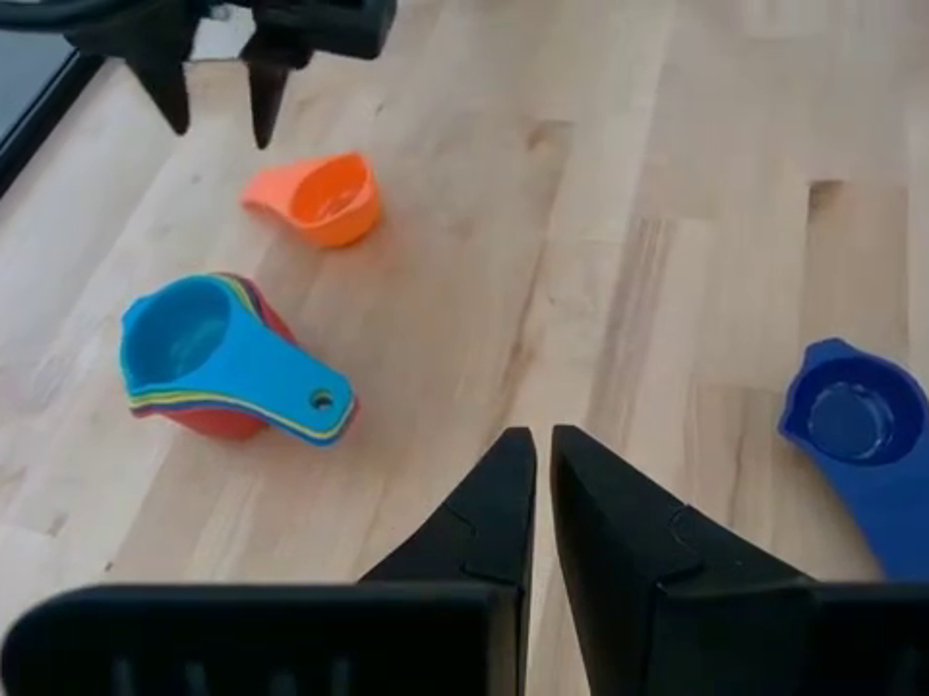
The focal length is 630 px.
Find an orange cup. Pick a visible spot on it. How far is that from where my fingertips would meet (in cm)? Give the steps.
Where the fingertips would meet: at (545, 463), depth ≈ 11.0 cm
Orange cup: at (316, 194), depth ≈ 39.8 cm
Forward = object depth − fingertip depth = 39.8 − 11.0 = 28.8 cm
Right of the fingertips ≈ -11.9 cm
Down from the fingertips ≈ -12.0 cm
Distance = √(forward² + right² + down²) = √(28.8² + (-11.9)² + (-12.0)²) = 33.4 cm
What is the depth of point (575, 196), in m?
0.381
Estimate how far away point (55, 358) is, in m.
0.426
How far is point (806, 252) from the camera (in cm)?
32.5
